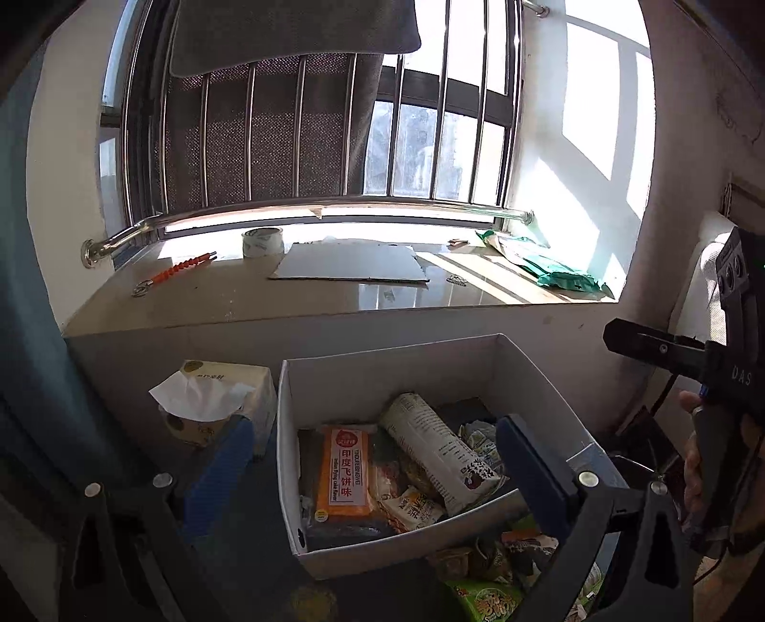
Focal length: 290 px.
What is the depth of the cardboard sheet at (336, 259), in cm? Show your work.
True size ≈ 27.5 cm
Edge pixels: (283, 257), (418, 263)
Apparent size = √((418 − 283)² + (263 − 257)²) = 135 px
Depth = focal length × true size / apparent size = 290 × 27.5 / 135 = 59.1 cm
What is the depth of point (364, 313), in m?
0.407
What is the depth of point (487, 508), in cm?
18.0
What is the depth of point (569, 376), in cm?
63.9
